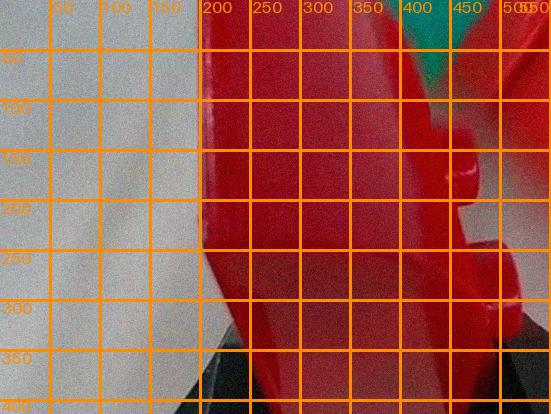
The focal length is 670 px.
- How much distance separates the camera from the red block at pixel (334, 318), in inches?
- About 2.3in
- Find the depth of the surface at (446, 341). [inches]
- About 2.5in
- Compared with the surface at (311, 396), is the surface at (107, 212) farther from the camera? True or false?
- True
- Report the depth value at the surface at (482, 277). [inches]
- About 2.7in
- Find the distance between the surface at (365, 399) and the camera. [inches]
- About 2.6in
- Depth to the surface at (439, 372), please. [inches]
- About 2.6in
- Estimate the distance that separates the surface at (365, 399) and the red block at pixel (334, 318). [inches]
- About 0.5in
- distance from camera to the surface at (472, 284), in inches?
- About 2.4in
